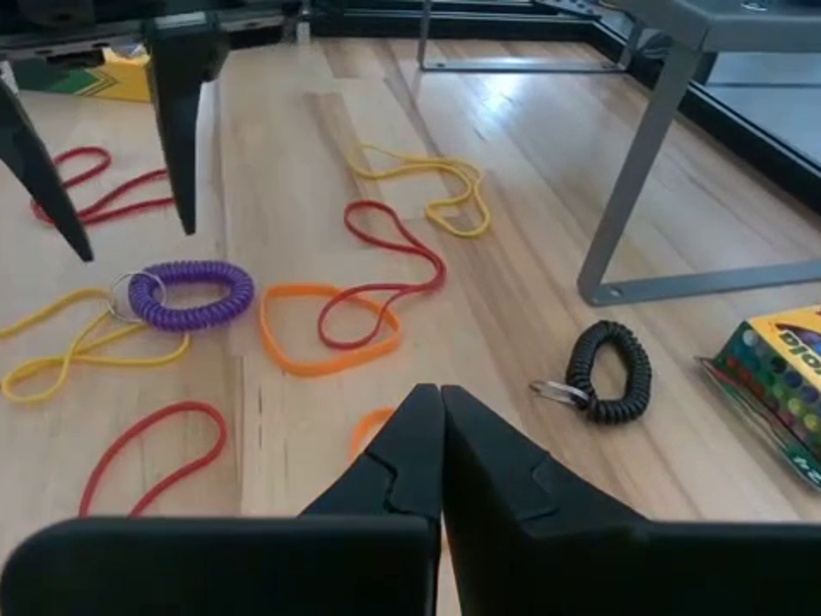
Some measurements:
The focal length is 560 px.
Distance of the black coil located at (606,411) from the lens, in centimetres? 22 cm
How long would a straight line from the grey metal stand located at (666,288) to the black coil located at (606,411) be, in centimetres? 11 cm
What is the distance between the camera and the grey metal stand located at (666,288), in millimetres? 296 mm
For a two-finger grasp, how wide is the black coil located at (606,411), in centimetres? 4 cm
